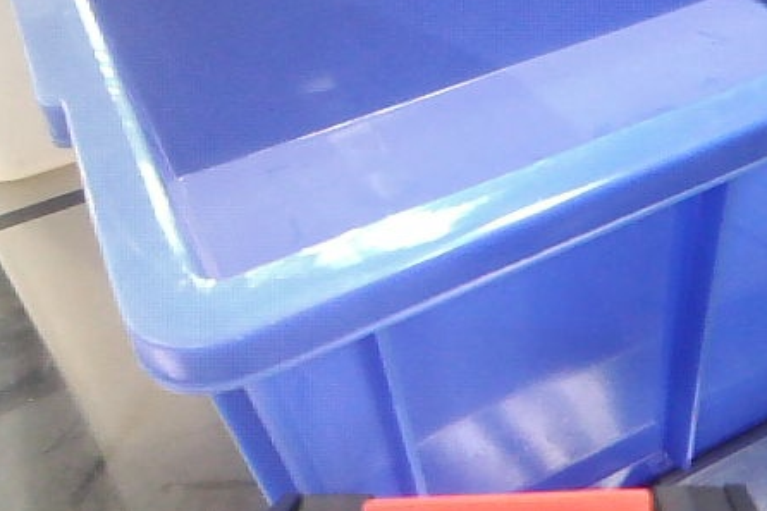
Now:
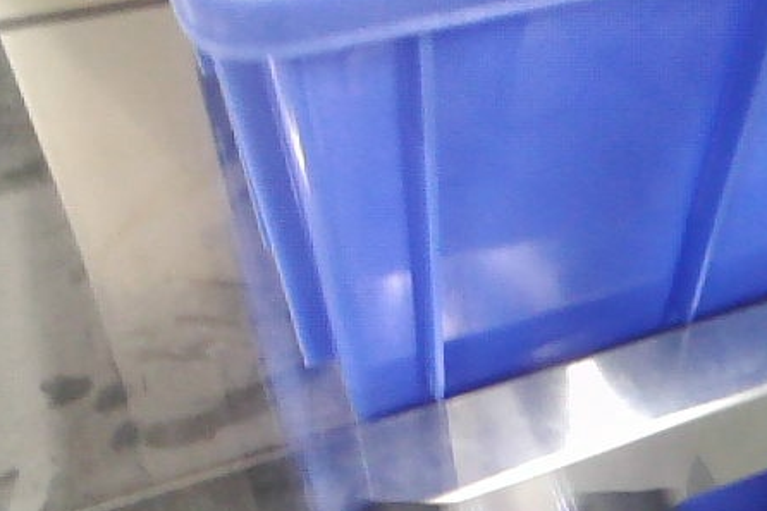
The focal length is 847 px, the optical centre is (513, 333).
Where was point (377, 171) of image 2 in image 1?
[351, 427]
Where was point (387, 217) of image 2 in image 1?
[368, 461]
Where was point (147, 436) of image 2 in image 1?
out of view
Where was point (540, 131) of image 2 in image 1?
[508, 355]
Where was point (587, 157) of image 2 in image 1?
[558, 363]
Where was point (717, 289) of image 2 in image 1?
[710, 435]
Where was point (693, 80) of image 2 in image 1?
[651, 277]
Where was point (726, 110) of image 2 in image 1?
[689, 294]
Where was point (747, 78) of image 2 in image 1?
[704, 265]
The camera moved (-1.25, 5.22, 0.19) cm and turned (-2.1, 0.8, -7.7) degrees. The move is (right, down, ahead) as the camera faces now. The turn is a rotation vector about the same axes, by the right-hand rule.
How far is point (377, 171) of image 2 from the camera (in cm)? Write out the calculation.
Same point in image 1: (351, 427)
Lens distortion: small
With the camera's turn undone = (351, 427) rotated by (2.1, -0.8, 7.7) degrees = (330, 373)
Shift in y = 373 - 171 = 202 px
Pixels from centre = 373 - 333 = 40 px
Depth = (focal length * move down - pixels from centre * move ahead) / shift = (847 * 5.22 - 40 * 0.19) / 202 = (4421.34 - 7.6) / 202 = 4413.74 / 202 = 21.9 cm
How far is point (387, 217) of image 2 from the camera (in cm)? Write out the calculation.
Same point in image 1: (368, 461)
Lens distortion: small
With the camera's turn undone = (368, 461) rotated by (2.1, -0.8, 7.7) degrees = (343, 409)
Shift in y = 409 - 217 = 192 px
Pixels from centre = 409 - 333 = 76 px
Depth = (focal length * move down - pixels from centre * move ahead) / shift = (847 * 5.22 - 76 * 0.19) / 192 = (4421.34 - 14.44) / 192 = 4406.9 / 192 = 23.0 cm
